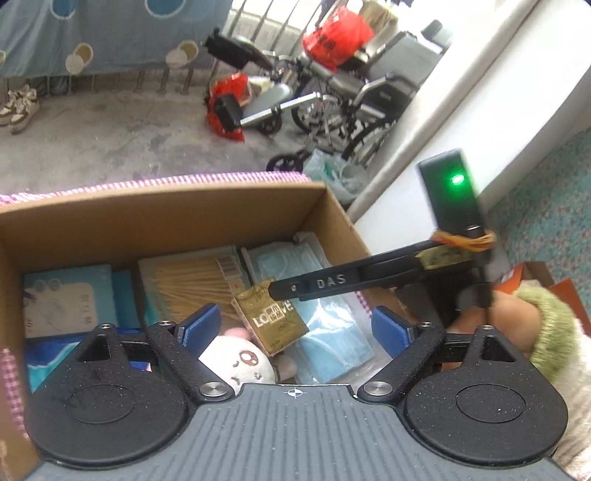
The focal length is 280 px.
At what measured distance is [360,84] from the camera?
108.8 centimetres

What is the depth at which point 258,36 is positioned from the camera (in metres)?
1.241

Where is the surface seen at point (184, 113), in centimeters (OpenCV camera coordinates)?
(-58.0, -67.3, 124.1)

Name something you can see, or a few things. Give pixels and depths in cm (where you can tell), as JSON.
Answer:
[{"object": "brown cardboard box", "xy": [166, 218], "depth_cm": 23.8}, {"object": "pink ear", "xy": [239, 333]}]

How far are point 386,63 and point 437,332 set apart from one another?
1565 millimetres

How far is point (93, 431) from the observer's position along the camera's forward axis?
3.2cm

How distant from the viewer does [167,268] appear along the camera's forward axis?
0.874 ft

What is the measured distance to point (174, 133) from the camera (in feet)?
3.688

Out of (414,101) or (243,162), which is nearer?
(414,101)

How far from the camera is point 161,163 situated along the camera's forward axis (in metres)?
0.988

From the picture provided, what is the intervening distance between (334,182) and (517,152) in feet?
2.515

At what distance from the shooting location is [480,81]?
649 millimetres

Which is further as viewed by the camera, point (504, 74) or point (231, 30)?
point (231, 30)

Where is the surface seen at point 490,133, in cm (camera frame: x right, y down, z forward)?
(61.6, -34.8, 66.9)

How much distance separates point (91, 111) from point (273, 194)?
1306 millimetres

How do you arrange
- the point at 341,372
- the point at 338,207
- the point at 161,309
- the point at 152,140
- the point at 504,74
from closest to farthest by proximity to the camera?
the point at 161,309, the point at 341,372, the point at 338,207, the point at 504,74, the point at 152,140

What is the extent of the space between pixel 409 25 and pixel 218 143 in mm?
1390

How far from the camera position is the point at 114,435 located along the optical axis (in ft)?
0.106
